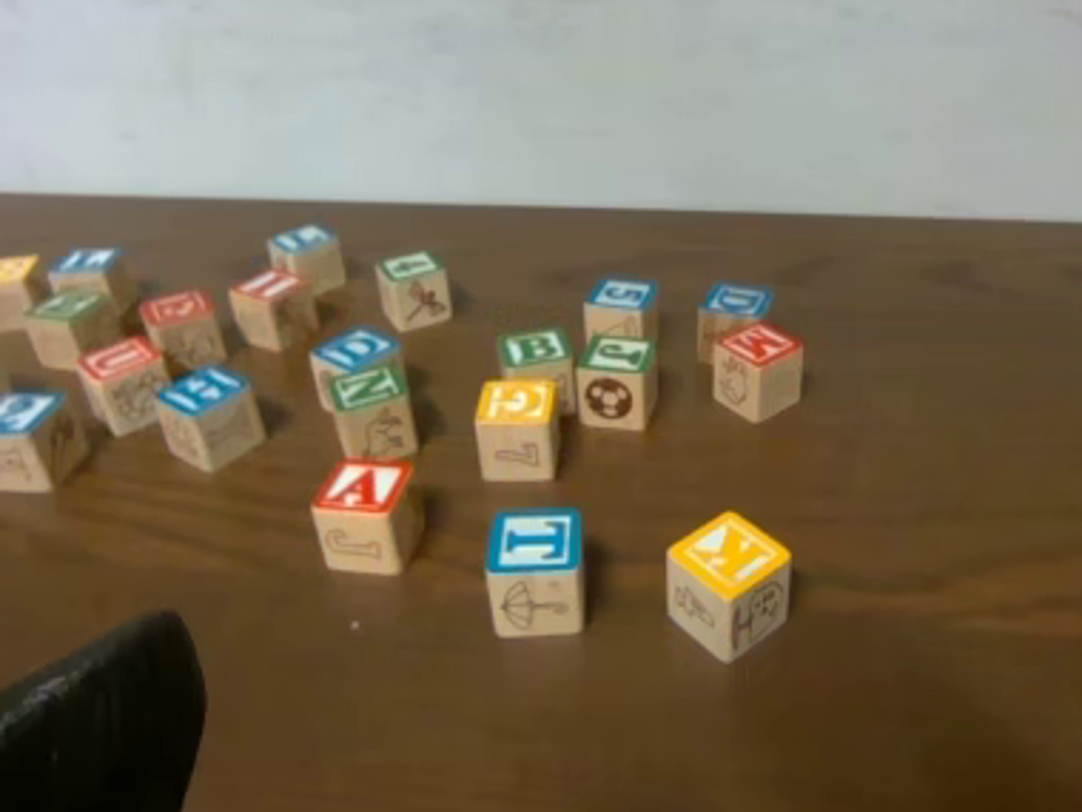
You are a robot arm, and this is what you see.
I'd like to know the width of the yellow block. (in cm) Reply in plain English.
Answer: Measured across, the yellow block comes to 4.4 cm.
How much distance separates the camera from the yellow block (cm)? Reply in plain English.
Answer: The z-distance from the camera to the yellow block is 29.0 cm.
